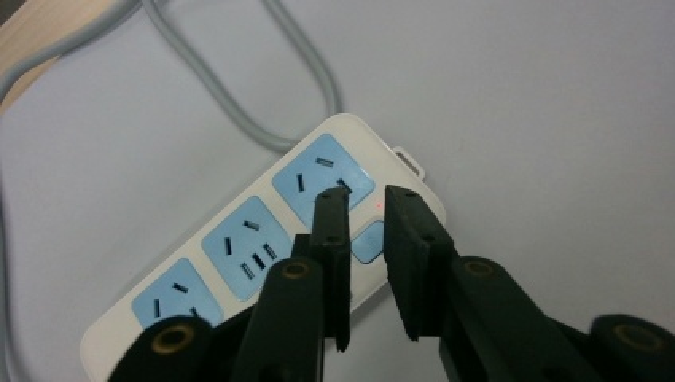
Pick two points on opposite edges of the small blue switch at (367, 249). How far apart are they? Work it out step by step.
Real size ≈ 1.4 cm
Opposite edges: (367, 228), (367, 263)
Apparent size = 263 - 228 = 35 px
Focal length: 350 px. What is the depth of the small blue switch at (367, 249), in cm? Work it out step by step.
Depth = focal length × real size / apparent size = 350 × 1.4 / 35 = 14.0 cm
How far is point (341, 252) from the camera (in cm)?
7.6
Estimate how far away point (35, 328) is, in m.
0.19
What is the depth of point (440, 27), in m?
0.19
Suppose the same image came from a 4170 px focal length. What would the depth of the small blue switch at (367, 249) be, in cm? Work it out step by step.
Depth = focal length × real size / apparent size = 4170 × 1.4 / 35 = 166.8 cm
